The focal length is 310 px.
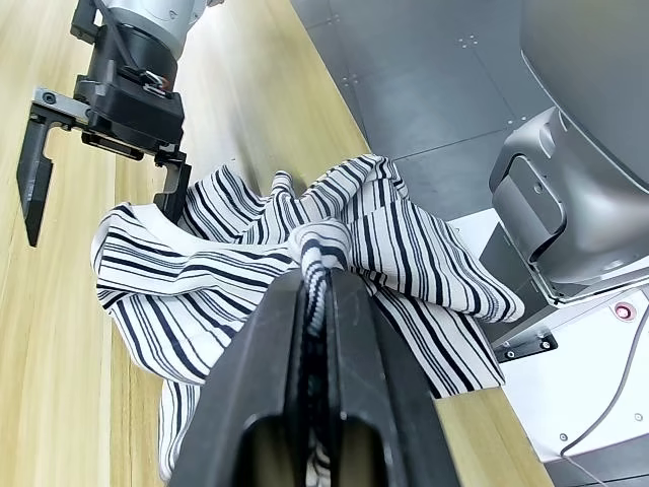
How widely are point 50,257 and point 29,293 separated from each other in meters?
0.037

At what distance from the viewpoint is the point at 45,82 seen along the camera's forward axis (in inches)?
18.01

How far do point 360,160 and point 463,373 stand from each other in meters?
0.155

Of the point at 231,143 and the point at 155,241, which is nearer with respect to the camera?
the point at 155,241

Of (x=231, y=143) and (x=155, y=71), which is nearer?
(x=155, y=71)

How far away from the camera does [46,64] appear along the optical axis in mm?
487

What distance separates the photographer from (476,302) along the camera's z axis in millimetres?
167

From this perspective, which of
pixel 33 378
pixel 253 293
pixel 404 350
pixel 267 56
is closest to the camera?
pixel 404 350

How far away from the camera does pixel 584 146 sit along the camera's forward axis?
7.22 inches

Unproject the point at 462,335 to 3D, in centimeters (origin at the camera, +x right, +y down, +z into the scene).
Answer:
(7.6, 4.2, 17.1)

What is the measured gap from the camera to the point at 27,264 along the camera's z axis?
0.293 meters

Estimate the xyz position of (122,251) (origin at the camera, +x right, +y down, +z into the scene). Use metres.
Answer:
(-0.128, -0.005, 0.193)

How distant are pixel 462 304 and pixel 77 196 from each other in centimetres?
37.8

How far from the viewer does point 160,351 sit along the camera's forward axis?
0.555 ft

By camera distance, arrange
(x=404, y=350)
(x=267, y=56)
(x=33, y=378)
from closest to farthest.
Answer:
1. (x=404, y=350)
2. (x=33, y=378)
3. (x=267, y=56)

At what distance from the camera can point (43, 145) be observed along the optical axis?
179 mm

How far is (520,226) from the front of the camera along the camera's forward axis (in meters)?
0.248

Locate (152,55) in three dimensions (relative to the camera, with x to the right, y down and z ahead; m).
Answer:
(-0.109, -0.128, 0.193)

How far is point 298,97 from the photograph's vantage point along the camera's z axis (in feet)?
1.013

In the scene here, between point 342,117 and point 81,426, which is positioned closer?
point 81,426

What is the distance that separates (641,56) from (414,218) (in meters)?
0.119

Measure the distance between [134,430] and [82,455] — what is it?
4.0cm

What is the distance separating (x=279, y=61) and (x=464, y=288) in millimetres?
317
